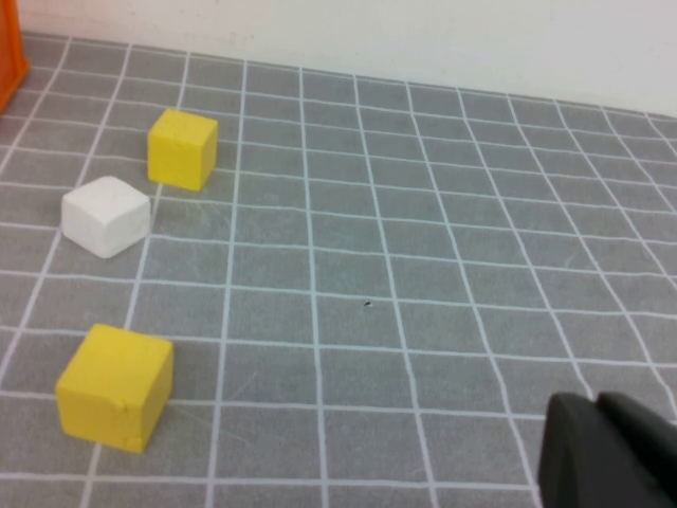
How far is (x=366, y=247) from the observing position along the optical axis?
0.416 meters

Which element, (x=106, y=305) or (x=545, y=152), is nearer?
(x=106, y=305)

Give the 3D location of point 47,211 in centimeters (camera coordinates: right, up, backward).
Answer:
(-17.1, 3.4, -38.2)

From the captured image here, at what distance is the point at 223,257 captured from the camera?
382 millimetres

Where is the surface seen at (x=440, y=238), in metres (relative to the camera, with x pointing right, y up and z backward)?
(0.072, 0.021, -0.439)

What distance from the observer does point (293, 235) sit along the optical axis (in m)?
0.410

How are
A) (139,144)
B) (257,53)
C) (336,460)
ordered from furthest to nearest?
(257,53), (139,144), (336,460)

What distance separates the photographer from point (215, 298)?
35.4 centimetres

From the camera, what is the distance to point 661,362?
38.4 centimetres

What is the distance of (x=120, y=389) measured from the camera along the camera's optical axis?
0.259 metres

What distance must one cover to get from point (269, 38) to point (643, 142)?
1.201 feet

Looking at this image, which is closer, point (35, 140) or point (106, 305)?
point (106, 305)

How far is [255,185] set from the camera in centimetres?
44.5

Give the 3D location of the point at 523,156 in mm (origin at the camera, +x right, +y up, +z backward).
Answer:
(160, 96, -551)

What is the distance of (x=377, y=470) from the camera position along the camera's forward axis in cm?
29.3

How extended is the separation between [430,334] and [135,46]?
38.7 centimetres

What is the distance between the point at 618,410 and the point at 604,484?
0.077ft

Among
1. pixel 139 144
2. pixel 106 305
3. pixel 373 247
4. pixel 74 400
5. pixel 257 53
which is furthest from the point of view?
pixel 257 53

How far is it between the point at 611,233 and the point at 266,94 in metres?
0.300

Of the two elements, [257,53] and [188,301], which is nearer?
[188,301]

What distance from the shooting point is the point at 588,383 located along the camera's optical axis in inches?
14.16

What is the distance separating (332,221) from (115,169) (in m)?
0.147

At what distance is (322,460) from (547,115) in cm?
45.5
